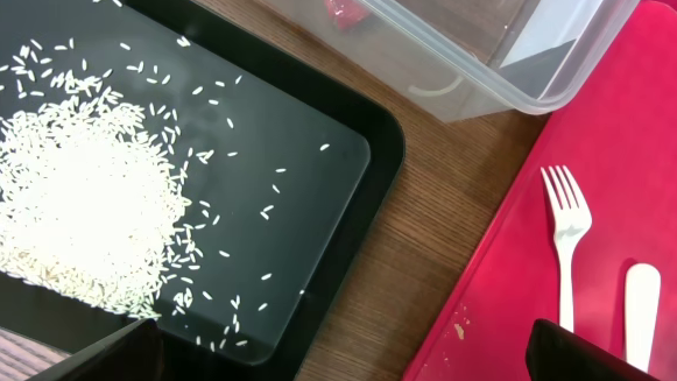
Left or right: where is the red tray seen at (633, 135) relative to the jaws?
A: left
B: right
B: right
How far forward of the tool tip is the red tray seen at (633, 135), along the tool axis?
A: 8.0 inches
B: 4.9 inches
A: 8.0 inches
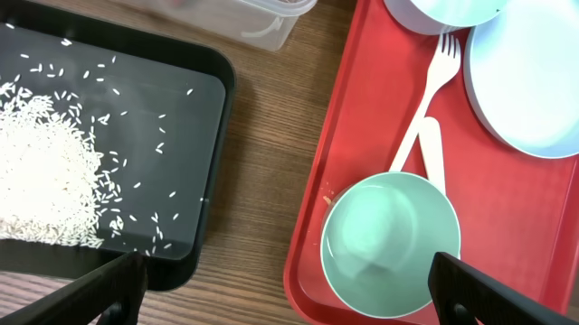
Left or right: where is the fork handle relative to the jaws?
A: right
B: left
A: right
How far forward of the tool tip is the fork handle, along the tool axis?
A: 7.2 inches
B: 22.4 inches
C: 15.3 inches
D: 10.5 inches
A: 7.2 inches
